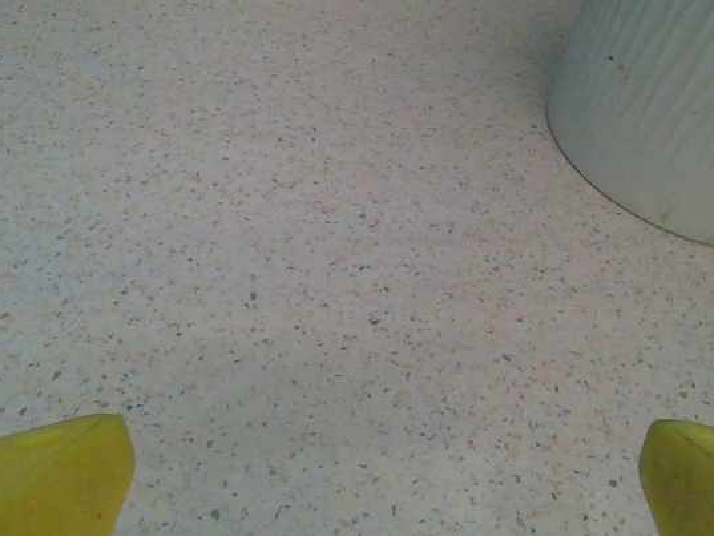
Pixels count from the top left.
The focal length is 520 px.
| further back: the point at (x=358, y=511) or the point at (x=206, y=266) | The point at (x=206, y=266) |
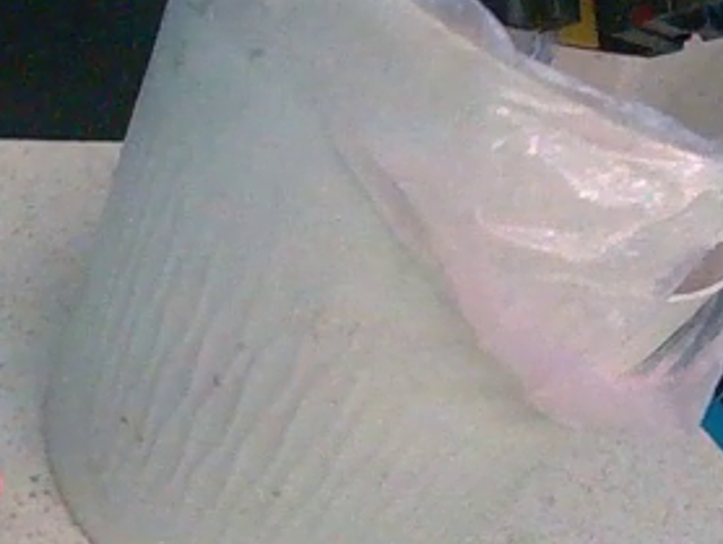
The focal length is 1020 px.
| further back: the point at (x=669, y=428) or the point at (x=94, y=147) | The point at (x=94, y=147) |
